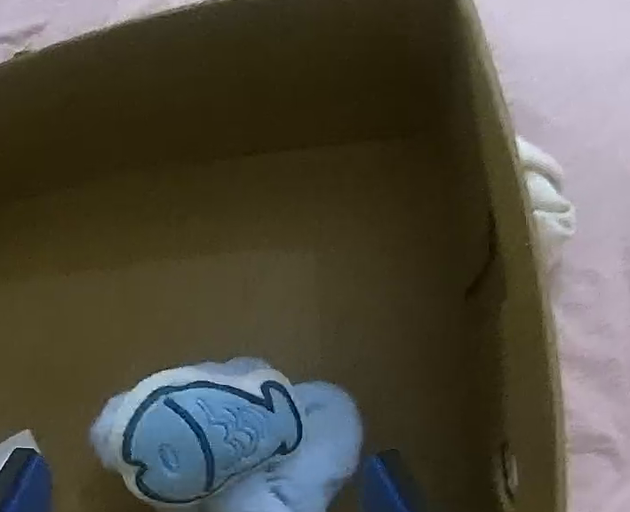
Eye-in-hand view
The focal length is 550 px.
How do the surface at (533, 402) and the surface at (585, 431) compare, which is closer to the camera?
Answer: The surface at (533, 402) is closest.
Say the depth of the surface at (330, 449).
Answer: Depth: 7.4 inches.
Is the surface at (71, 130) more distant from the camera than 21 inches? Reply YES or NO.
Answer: NO.
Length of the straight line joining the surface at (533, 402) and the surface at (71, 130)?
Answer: Estimated: 8.2 inches.
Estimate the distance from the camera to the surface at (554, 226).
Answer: Close to 9.4 inches.
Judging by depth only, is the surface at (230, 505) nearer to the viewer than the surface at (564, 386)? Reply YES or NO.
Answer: YES.
